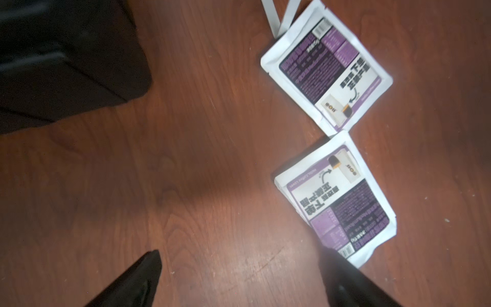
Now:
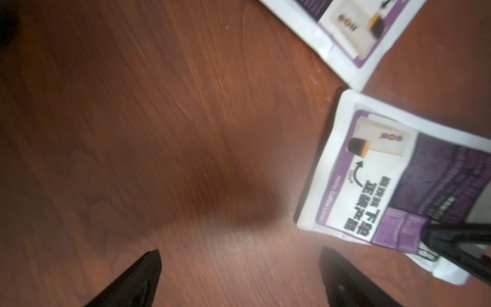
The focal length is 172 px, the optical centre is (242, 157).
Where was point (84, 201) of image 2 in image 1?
[160, 189]
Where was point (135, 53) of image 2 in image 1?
[211, 107]
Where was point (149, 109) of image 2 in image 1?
[212, 138]
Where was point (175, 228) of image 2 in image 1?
[214, 217]
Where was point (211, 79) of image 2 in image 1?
[250, 127]
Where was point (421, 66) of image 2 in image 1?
[375, 135]
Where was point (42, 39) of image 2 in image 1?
[162, 94]
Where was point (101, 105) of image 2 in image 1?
[185, 132]
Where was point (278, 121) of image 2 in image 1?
[287, 155]
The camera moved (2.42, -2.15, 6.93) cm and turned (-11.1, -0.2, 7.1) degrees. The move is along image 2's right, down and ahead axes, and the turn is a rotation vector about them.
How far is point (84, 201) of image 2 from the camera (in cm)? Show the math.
Same point in image 1: (160, 189)
Lens distortion: small
With the camera's turn undone = (160, 189) rotated by (11.1, 0.2, -7.1) degrees = (165, 165)
Disparity in x = 165 − 84 = 81 px
Pixels from centre = 165 − 242 = -77 px
Depth = (focal length × move right − pixels from centre × move ahead) ÷ disparity = (172 × 2.42 − (-77) × 6.93) ÷ 81 = (416.24 − (-533.61)) ÷ 81 = 949.85 ÷ 81 = 11.7 cm
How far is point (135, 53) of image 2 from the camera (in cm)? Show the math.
Same point in image 1: (211, 107)
Lens distortion: small, but non-square pixels can throw off triangulation
Depth ≈ 10.7 cm
